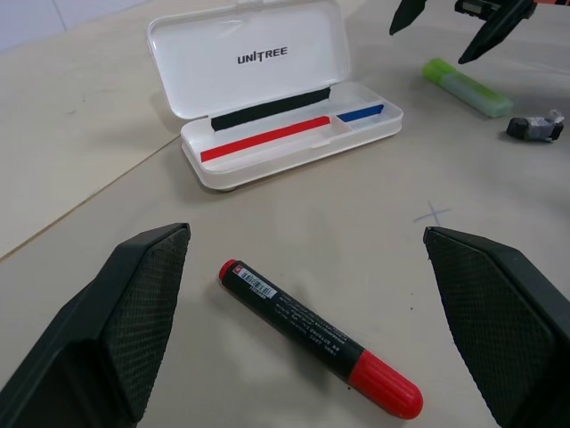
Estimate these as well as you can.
1. Starting from the centre of the picture, which direction leads toward the light-green highlighter at column 493, row 104, right or left?
right
2. If you ran a tape measure from the lens to each object, which of the marker at column 354, row 365 or the light-green highlighter at column 493, row 104 would give the smaller reading?
the marker
3. Treating the image as a 2D array with row 0 at the bottom, is the marker at column 354, row 365 in a lower-numbered row than the light-green highlighter at column 493, row 104?
yes
4. If you edit the photo so the light-green highlighter at column 493, row 104 and the marker at column 354, row 365 trade places, would the marker at column 354, row 365 then be on the right or left of the light-green highlighter at column 493, row 104?
right
5. Moving straight at a fixed speed, which of the marker at column 354, row 365 or the light-green highlighter at column 493, row 104 would take the camera more seconds to touch?
the light-green highlighter
